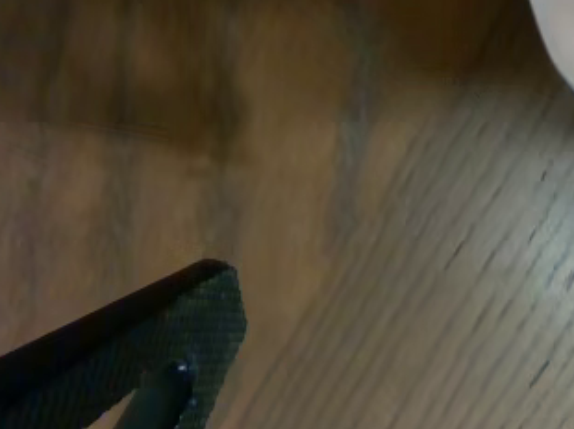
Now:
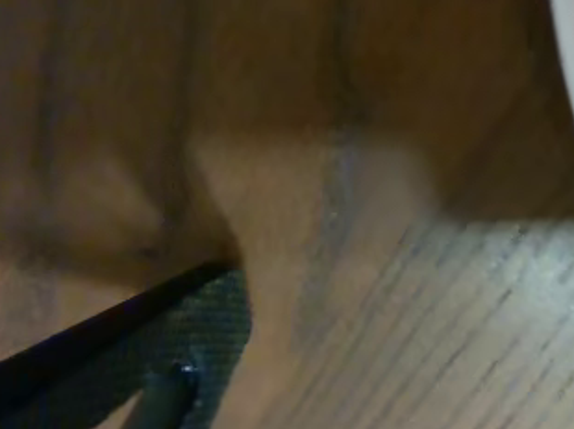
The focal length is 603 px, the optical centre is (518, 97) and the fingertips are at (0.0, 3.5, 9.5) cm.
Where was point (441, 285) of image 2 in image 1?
[444, 186]
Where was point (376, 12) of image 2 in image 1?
out of view
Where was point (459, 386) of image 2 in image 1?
[465, 274]
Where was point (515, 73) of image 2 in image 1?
out of view
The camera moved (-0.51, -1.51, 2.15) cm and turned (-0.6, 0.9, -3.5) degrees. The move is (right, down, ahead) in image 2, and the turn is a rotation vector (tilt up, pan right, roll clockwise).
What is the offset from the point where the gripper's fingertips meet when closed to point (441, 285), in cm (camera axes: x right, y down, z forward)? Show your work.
In image 1: (444, 186)
Lens distortion: small
Without the rotation = (444, 186) rotated by (0.6, -0.9, 3.5) degrees = (429, 175)
Parallax in y = 175 − 285 = -110 px
Pixels from centre = 175 − 97 = 78 px
Depth = (focal length × move down − pixels from centre × move ahead) ÷ parallax = (603 × (-1.51) − 78 × 2.15) ÷ (-110) = (-910.53 − 167.7) ÷ (-110) = -1078.23 ÷ (-110) = 9.8 cm
Right of the camera = (x − centre x) × depth ÷ focal length = (441 − 518) × 9.8 ÷ 603 = -1.3 cm
Down from the camera = (y − centre y) × depth ÷ focal length = (285 − 97) × 9.8 ÷ 603 = 3.1 cm
Offset = (right, down, depth) − fingertips = (-1.3, 3.1, 9.8) − (0.0, 3.5, 9.5) = (-1.3, -0.4, 0.3) cm
Between the fingers? yes
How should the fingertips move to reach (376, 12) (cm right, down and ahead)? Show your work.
In image 1: out of view, so can't triangulate
Depth by eye ≈ 8.1 cm
Right of the camera = (x − centre x) × depth ÷ focal length = (376 − 518) × 8.1 ÷ 603 = -1.9 cm
Down from the camera = (y − centre y) × depth ÷ focal length = (12 − 97) × 8.1 ÷ 603 = -1.1 cm
Offset = (right, down, depth) − fingertips = (-1.9, -1.1, 8.1) − (0.0, 3.5, 9.5) = (-1.9, -4.6, -1.4) cm
Between the fingers? no
